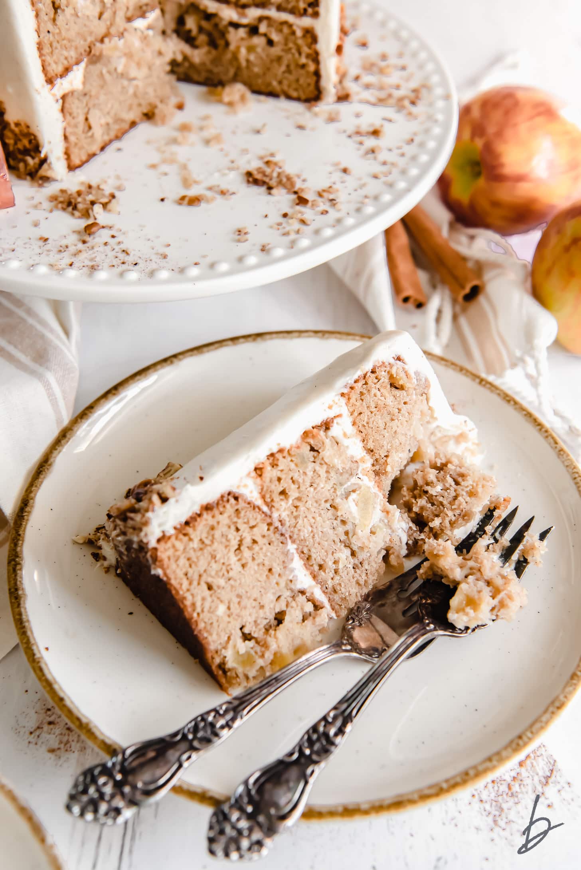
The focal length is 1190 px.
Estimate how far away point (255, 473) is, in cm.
35.2
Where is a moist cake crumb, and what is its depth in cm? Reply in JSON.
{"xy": [478, 579], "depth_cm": 36.2}
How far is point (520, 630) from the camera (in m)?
0.363
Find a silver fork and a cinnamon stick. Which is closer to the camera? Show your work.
Silver fork: at (216, 724), depth ≈ 32.5 cm
Cinnamon stick: at (443, 256), depth ≈ 51.3 cm
Comparison: 32.5 < 51.3
Answer: silver fork
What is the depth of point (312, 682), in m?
0.349
